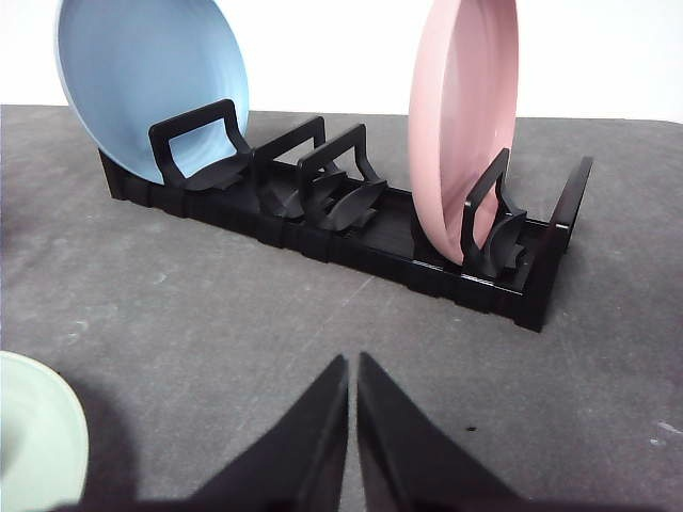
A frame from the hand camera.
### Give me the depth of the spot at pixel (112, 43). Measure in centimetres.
41.3 centimeters

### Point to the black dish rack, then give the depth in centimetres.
(352, 230), 40.1 centimeters

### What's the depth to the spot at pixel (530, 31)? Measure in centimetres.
63.1 centimeters

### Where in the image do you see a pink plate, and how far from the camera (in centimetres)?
(464, 118), 37.6 centimeters

